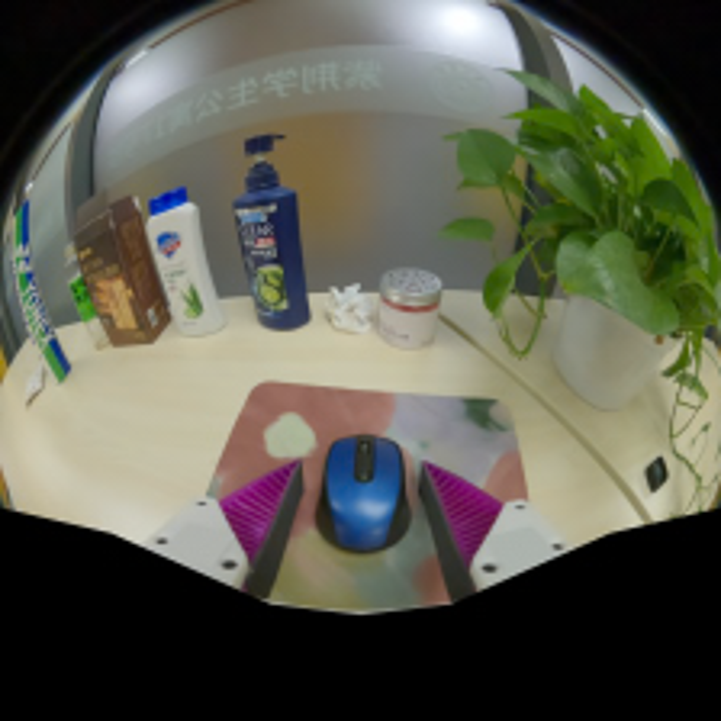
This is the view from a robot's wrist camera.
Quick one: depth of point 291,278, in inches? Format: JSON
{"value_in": 11.9}
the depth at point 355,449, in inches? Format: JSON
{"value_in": 7.4}
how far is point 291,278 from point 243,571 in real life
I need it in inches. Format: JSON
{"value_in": 11.5}
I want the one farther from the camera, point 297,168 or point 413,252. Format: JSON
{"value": "point 413,252"}
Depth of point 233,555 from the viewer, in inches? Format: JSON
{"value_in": 2.6}
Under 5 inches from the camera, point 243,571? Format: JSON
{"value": true}
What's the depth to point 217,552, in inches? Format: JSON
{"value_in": 2.6}
